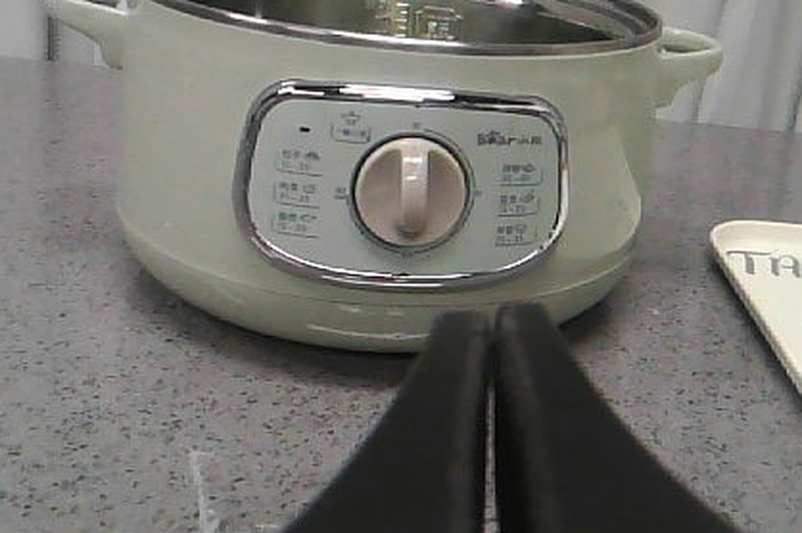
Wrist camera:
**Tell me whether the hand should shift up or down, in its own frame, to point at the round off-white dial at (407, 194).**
Down

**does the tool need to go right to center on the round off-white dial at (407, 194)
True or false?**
False

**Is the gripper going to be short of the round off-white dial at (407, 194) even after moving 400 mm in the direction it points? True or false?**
False

